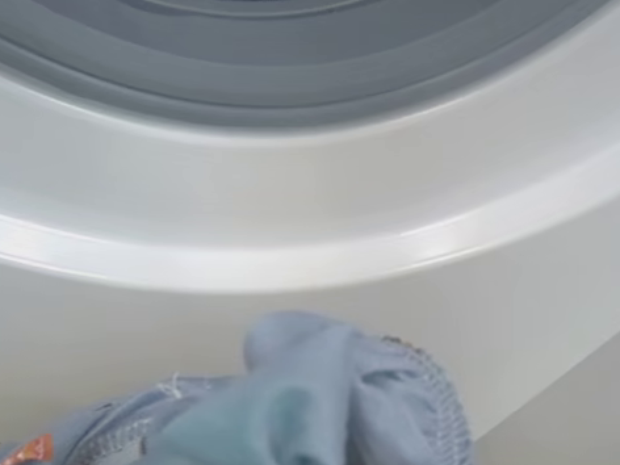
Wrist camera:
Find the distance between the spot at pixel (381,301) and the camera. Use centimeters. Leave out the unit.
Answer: 32.1
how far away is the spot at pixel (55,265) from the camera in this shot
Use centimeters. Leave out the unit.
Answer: 27.6
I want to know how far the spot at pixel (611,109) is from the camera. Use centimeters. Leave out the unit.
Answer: 26.9
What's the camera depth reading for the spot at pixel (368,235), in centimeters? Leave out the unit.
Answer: 30.9
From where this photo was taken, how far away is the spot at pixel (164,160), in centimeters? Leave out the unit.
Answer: 26.4
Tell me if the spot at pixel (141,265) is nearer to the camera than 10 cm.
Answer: Nope
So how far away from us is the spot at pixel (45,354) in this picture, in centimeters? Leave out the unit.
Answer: 32.4
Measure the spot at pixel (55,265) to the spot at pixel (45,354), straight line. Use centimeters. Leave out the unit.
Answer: 7.2
